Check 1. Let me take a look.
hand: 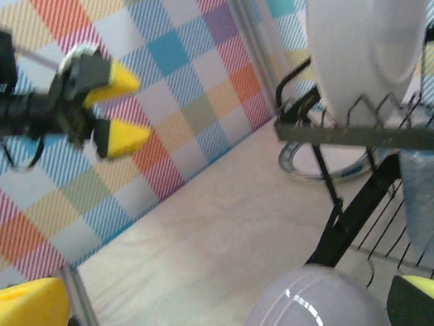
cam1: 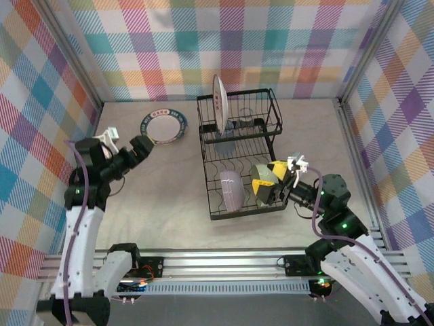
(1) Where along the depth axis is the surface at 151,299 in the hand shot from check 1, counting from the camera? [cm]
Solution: 54.4 centimeters
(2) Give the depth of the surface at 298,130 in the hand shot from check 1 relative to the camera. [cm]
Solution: 27.7 centimeters
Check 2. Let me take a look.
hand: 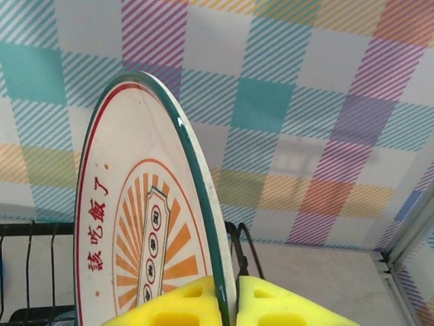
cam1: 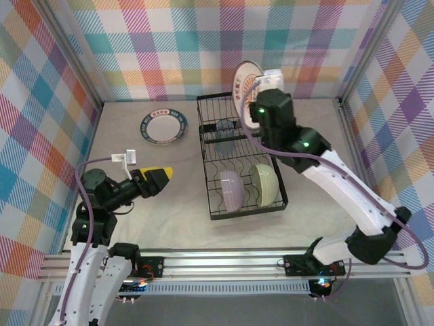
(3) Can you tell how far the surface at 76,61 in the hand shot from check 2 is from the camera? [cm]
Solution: 48.0 centimeters
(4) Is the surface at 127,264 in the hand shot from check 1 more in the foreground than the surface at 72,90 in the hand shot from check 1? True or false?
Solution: false
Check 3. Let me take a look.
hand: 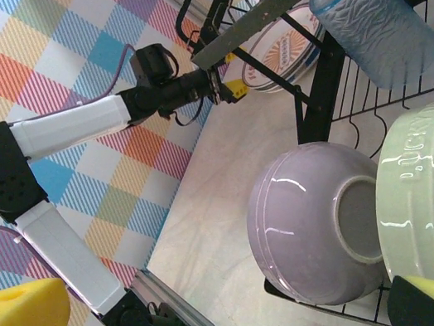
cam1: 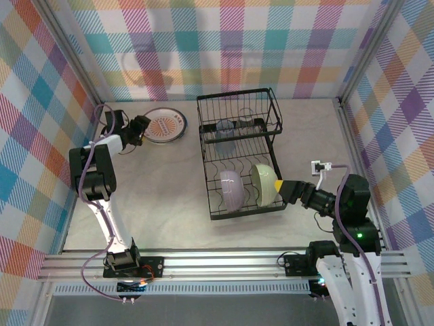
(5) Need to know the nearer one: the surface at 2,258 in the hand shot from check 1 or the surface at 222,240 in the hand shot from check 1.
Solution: the surface at 222,240 in the hand shot from check 1
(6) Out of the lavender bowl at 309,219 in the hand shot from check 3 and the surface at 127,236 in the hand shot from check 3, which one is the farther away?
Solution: the surface at 127,236 in the hand shot from check 3
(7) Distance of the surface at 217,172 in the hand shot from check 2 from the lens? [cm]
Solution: 60.3 centimeters
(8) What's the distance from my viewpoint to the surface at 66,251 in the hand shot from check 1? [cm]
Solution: 76.9 centimeters
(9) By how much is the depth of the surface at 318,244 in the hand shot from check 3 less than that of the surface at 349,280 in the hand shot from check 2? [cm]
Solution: 39.4 centimeters
